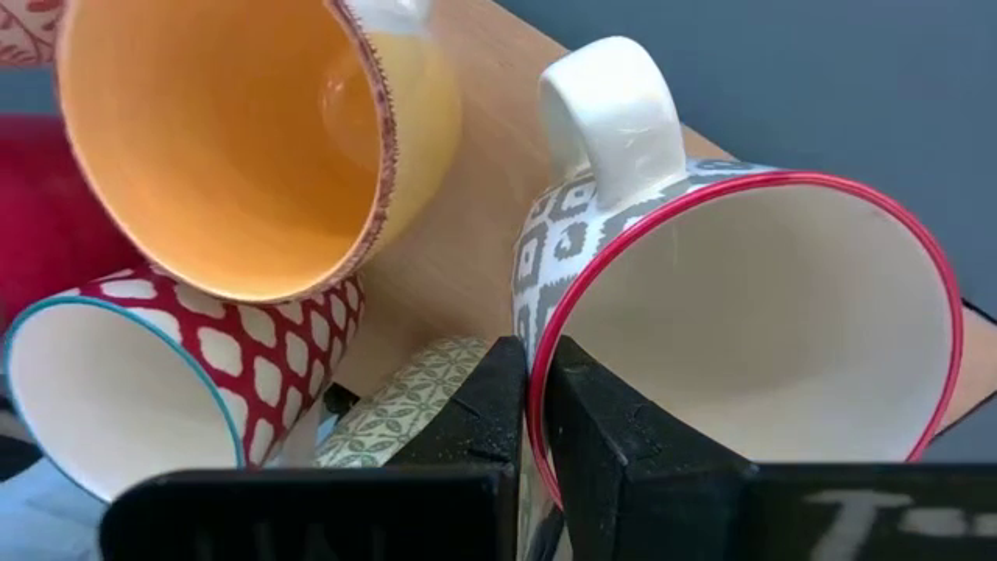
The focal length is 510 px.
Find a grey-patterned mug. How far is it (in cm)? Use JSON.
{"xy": [745, 281], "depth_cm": 13.3}
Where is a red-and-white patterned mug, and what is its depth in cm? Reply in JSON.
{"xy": [167, 376], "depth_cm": 15.1}
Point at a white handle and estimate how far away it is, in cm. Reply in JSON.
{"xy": [608, 106], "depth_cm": 10.1}
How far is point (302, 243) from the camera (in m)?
0.157
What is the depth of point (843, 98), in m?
0.221
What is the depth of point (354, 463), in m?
0.145
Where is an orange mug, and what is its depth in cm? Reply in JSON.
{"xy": [265, 116], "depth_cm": 17.3}
